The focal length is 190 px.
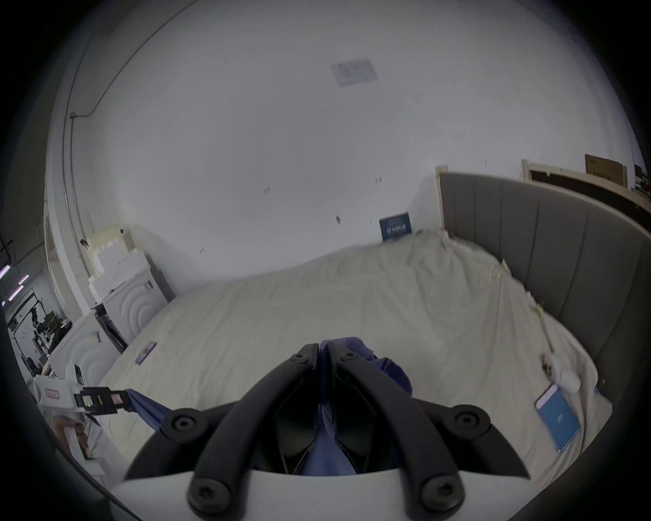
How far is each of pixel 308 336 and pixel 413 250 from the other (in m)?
0.581

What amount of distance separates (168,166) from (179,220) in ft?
1.364

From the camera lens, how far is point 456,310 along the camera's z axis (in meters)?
0.430

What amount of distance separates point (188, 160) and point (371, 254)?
129.2 centimetres

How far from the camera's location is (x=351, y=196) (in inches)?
39.74

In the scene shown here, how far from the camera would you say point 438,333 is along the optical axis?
15.79 inches

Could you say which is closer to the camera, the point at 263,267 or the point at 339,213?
the point at 339,213

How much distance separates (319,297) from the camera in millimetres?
728

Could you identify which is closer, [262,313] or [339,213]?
[262,313]

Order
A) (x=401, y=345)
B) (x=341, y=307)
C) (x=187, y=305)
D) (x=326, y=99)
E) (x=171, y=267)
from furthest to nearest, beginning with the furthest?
(x=171, y=267)
(x=187, y=305)
(x=326, y=99)
(x=341, y=307)
(x=401, y=345)

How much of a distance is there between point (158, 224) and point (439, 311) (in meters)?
1.837

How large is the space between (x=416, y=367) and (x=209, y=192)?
52.76 inches

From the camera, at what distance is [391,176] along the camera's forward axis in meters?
0.947

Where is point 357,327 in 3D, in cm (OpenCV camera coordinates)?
(8.9, 18.9, 52.6)

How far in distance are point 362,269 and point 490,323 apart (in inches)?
21.62

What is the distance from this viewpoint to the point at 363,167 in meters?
0.940

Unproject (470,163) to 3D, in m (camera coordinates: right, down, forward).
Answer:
(0.869, -0.586, 0.849)

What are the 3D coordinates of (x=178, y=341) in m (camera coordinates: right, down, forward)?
(-0.696, 0.380, 0.682)

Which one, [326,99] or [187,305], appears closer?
[326,99]

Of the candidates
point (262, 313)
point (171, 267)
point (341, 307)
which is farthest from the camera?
point (171, 267)

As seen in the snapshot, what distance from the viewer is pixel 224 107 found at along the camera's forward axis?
2.616 ft

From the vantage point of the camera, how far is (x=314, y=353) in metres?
0.094

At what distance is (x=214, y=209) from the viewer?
1079 millimetres
